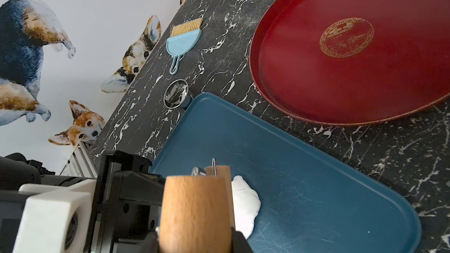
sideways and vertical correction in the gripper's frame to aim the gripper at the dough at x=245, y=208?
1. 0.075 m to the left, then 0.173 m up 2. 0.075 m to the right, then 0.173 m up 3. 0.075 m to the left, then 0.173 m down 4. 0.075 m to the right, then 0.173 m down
4. 0.075 m to the right, then 0.173 m down
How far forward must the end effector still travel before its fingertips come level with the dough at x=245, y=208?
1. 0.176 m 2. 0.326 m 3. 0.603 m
1. 0.176 m
